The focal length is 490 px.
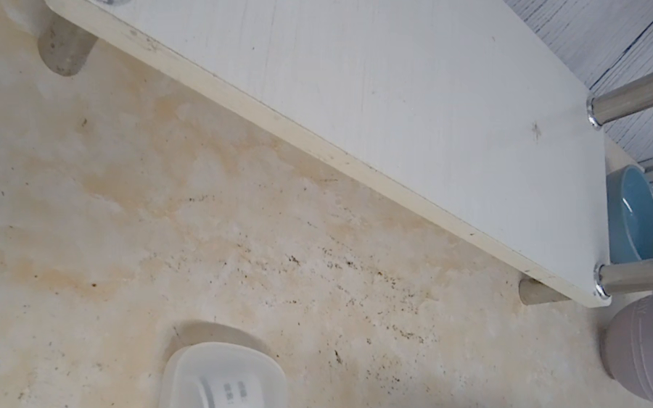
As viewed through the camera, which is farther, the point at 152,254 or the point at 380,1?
the point at 380,1

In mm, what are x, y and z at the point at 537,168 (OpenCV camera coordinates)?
(160, -21, 440)

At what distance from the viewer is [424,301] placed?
0.410m

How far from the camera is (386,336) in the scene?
36.9cm

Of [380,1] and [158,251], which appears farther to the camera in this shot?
[380,1]

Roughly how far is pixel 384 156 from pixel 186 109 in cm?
11.9

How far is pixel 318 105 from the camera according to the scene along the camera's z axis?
0.274 metres

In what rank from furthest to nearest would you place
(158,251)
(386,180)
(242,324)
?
(386,180) > (242,324) > (158,251)

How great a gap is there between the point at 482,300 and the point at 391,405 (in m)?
0.154

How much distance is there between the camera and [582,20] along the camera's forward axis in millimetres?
646

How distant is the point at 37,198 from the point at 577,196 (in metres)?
0.439

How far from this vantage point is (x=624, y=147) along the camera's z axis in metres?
0.838

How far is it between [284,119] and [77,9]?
105 mm

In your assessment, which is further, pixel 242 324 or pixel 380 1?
pixel 380 1

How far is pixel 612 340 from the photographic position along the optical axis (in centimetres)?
59.9

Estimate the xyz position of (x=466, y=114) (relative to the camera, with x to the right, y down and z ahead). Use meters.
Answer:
(0.091, -0.053, 0.379)

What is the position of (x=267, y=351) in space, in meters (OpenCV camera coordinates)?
(-0.036, 0.086, 0.290)

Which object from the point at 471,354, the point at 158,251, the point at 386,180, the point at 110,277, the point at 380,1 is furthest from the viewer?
the point at 471,354

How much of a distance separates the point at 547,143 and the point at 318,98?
0.257 metres

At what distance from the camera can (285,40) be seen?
0.882 ft

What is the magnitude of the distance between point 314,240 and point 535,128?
0.713 ft

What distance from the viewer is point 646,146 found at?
83.8 cm

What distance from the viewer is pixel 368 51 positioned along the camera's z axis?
0.317 m
